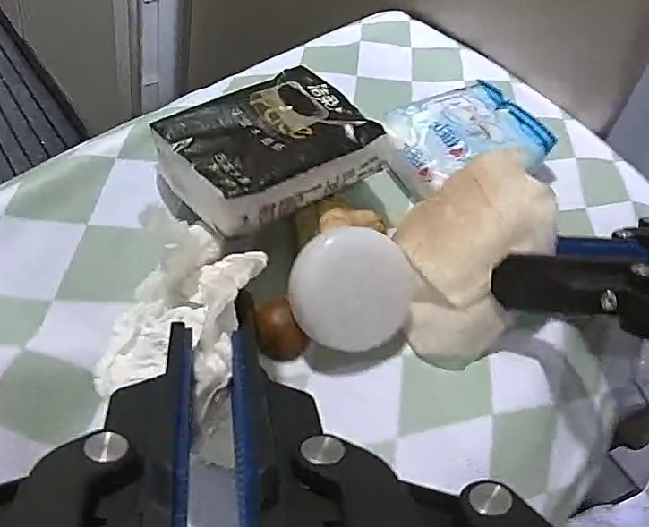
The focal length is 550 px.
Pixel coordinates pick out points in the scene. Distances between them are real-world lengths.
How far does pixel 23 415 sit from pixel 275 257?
10.3cm

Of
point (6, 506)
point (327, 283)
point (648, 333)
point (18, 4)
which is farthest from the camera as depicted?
point (18, 4)

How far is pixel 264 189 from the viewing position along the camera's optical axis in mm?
174

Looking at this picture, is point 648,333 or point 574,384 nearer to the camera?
point 648,333

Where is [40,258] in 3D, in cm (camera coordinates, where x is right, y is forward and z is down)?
(-9.7, 17.1, 0.0)

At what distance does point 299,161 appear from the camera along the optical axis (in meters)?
0.183

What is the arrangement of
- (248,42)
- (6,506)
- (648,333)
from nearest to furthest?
(6,506), (648,333), (248,42)

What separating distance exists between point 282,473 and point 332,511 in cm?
1.1

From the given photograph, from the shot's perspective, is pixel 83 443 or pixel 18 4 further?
pixel 18 4

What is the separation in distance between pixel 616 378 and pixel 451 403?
3.50 inches

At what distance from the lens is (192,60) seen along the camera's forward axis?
57.6 centimetres

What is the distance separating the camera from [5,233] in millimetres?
168

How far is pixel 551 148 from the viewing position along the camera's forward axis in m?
0.239

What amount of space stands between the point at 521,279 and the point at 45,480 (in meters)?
0.146

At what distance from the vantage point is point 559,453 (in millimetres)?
169

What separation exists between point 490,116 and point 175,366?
188 mm

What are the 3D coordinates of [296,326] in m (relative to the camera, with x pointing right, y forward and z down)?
(-0.009, 0.178, 0.020)

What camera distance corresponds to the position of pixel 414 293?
18.5cm

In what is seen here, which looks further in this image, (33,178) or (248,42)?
(248,42)

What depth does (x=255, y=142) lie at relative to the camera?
0.187 m

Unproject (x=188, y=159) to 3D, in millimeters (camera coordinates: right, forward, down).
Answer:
(-45, 179, -35)

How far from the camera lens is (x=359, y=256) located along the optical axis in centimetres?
17.2

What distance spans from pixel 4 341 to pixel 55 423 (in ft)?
0.099
